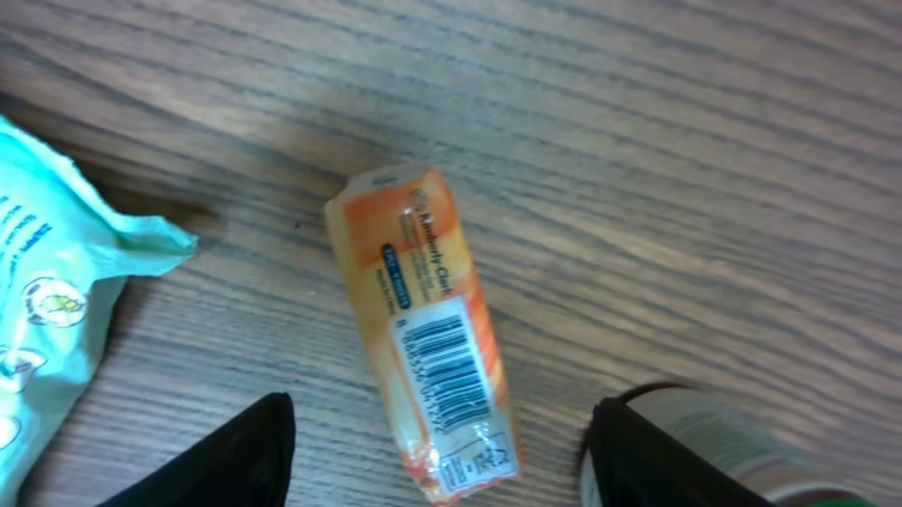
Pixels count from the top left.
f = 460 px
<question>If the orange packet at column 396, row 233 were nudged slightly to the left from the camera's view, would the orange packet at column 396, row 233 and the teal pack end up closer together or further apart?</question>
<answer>Closer together.</answer>
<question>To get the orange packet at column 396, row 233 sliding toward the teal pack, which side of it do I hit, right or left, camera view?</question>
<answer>Right.</answer>
